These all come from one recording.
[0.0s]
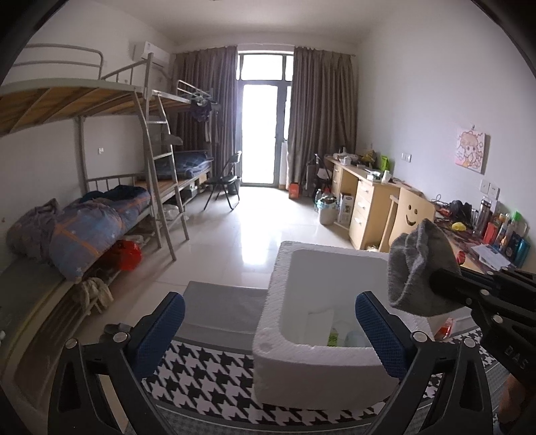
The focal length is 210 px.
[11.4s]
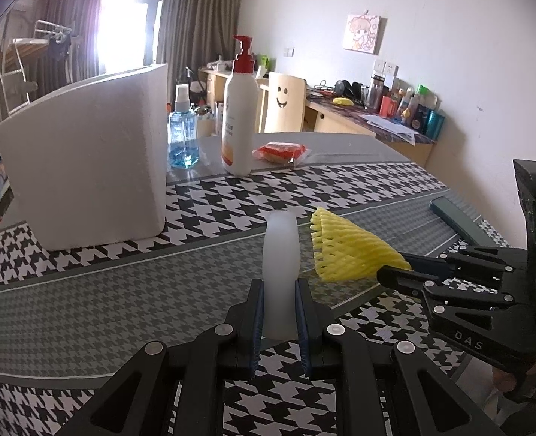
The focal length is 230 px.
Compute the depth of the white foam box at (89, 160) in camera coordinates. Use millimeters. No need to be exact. 143 millimeters
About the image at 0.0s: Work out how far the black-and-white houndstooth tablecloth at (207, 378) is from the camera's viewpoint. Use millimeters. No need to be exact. 237 millimeters
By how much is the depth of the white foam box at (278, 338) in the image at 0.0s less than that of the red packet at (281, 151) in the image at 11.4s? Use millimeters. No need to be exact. 214 millimeters
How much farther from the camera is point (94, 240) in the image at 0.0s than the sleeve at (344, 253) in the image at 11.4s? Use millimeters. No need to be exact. 603 millimeters
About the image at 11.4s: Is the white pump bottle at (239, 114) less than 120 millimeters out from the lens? no
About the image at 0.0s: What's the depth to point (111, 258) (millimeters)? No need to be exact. 1275 millimeters
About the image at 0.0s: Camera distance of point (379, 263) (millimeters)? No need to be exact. 255 millimeters
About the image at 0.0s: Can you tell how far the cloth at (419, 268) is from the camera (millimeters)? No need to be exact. 109 millimeters
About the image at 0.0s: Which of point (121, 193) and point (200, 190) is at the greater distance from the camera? point (200, 190)
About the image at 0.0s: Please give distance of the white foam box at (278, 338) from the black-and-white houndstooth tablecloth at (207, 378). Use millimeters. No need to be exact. 183 millimeters
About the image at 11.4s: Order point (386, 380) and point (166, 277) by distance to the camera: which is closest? point (386, 380)
